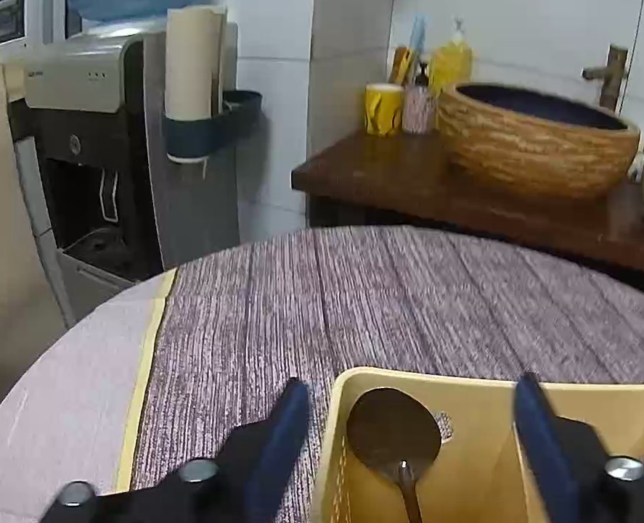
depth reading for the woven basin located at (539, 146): 58.3cm
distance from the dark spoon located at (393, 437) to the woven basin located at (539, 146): 56.6cm
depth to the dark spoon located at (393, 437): 15.9cm
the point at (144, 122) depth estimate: 61.9cm
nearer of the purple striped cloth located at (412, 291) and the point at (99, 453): the point at (99, 453)
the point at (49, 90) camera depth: 61.9cm
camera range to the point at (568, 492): 6.1cm
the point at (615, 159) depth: 57.9cm
